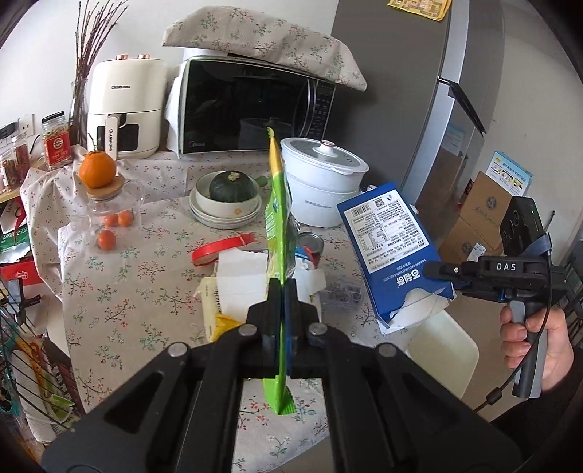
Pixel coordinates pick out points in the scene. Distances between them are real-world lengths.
* **distance from the spot at pixel x=145, y=111 to the spot at pixel x=456, y=173:** 118.9 centimeters.
* **farthest of the spot at pixel x=269, y=79 and the spot at pixel x=244, y=297:** The spot at pixel x=269, y=79.
* **the spot at pixel x=296, y=195 camera range:** 53.0 centimeters.
